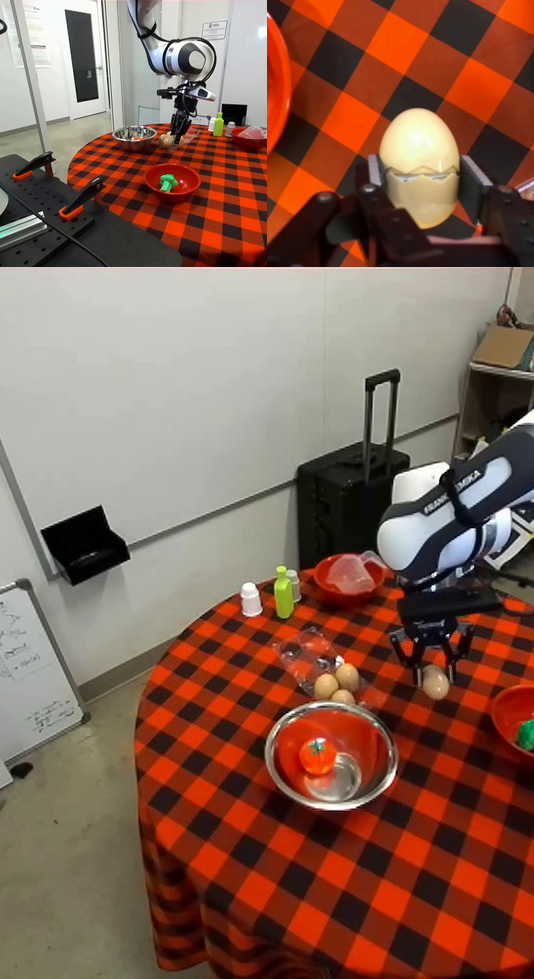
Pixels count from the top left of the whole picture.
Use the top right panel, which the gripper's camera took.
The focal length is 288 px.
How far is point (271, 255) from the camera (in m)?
0.088
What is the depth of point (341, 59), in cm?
26.6
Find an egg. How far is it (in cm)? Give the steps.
Pixel: (418, 141)
Endpoints: (408, 109), (436, 226)
Size in the image = sqrt((436 - 408)^2 + (226 - 109)^2) = 120 px
Real size: about 6.5 cm
Distance from the camera = focal length * real size / size in the image = 288 * 6.5 / 120 = 15.6 cm
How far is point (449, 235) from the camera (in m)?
0.260
